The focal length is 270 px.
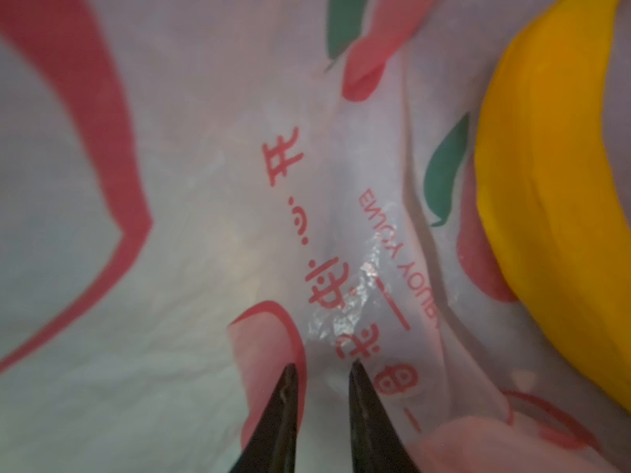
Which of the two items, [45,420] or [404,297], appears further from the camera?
[45,420]

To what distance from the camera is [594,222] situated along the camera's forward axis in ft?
0.245

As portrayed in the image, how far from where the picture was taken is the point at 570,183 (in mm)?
76

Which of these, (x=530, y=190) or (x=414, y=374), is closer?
(x=530, y=190)

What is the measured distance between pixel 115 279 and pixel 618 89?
212 mm

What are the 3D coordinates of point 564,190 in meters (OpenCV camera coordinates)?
(0.073, -0.013, 0.076)

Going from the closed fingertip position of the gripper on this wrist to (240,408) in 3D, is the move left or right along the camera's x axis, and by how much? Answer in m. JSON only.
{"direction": "left", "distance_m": 0.032}

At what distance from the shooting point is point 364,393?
78mm

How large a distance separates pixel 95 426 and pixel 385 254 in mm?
150

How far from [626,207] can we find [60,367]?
9.46 inches

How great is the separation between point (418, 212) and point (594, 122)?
0.179ft

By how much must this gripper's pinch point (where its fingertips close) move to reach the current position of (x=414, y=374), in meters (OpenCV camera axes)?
(0.037, 0.001, 0.006)

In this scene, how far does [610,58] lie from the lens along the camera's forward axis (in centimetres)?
8.6

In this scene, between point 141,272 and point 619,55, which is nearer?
point 619,55

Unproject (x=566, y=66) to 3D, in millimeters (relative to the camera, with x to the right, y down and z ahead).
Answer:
(74, -47, 76)

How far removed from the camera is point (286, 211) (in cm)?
11.4

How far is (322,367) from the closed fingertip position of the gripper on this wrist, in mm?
12

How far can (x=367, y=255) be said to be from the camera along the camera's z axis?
0.344 feet

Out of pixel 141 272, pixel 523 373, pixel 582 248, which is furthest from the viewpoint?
pixel 141 272

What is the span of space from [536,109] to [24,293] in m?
0.221

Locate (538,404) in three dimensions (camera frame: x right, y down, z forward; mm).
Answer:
(81, 57, 97)

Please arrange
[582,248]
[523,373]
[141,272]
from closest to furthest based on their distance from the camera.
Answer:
[582,248], [523,373], [141,272]

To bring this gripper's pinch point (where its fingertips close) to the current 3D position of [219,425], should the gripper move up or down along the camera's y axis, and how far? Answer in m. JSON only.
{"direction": "down", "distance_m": 0.028}

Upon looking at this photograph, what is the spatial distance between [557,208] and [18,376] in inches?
9.00

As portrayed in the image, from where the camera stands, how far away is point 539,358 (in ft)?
0.320

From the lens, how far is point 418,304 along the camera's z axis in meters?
0.102

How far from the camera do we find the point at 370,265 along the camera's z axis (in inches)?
4.11
